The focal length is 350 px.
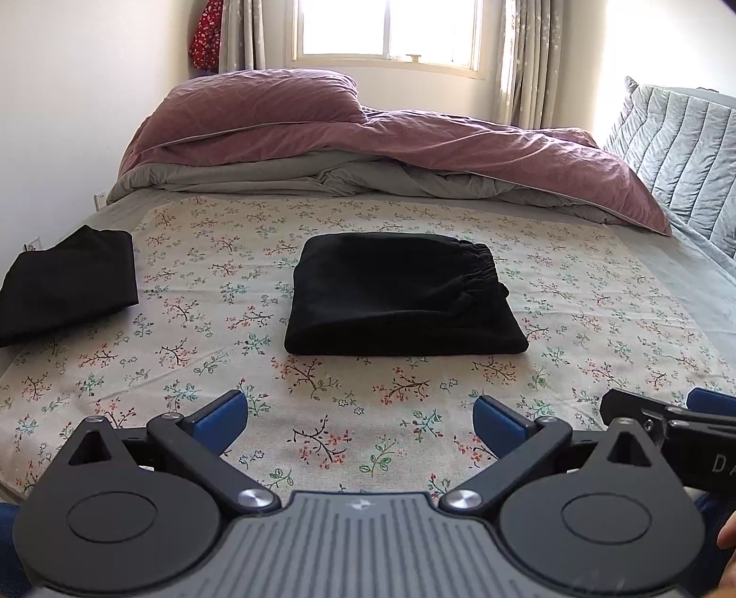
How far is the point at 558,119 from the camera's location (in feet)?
6.914

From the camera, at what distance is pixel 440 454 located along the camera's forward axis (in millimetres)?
284

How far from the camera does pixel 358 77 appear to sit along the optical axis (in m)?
2.191

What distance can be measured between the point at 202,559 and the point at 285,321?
39.4 centimetres

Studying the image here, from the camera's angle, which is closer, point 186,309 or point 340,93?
point 186,309

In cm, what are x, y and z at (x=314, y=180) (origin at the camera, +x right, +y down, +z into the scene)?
(-12.9, -28.9, 81.6)

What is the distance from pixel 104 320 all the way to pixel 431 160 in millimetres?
754

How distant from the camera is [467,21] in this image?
6.229 feet

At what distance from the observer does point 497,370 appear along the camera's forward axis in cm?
37.2

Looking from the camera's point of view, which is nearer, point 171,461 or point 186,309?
point 171,461

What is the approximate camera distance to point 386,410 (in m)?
0.323

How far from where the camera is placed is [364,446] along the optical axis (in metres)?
0.290

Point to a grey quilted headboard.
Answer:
(694, 147)

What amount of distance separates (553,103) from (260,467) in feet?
9.213

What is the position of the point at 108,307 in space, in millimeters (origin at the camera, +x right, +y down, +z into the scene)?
(-341, 8, 373)

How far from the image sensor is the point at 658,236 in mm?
839

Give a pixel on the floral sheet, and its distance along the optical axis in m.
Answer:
(324, 398), 0.330 m

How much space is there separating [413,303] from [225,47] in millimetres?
2387

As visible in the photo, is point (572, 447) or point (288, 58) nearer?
point (572, 447)
